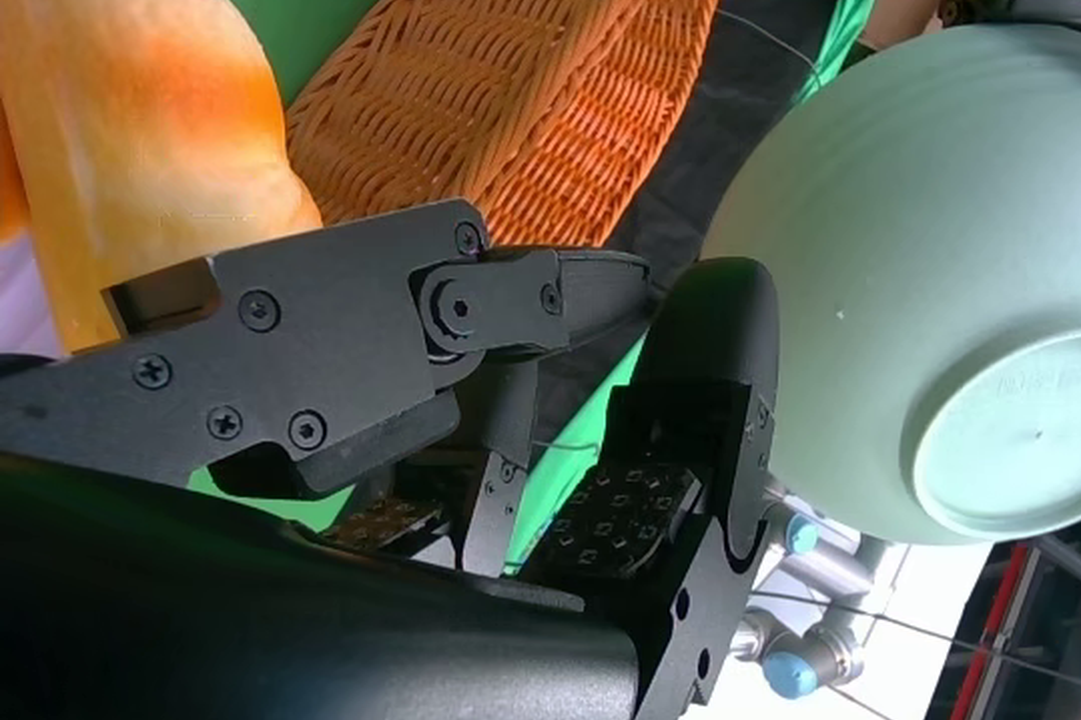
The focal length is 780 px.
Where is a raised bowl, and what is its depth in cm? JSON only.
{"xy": [983, 293], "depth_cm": 22.0}
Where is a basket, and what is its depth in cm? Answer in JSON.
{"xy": [504, 91], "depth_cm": 25.7}
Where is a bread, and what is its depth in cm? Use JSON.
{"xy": [141, 133], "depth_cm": 12.1}
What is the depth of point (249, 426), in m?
0.098
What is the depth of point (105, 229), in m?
0.125
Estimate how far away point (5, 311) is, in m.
0.199
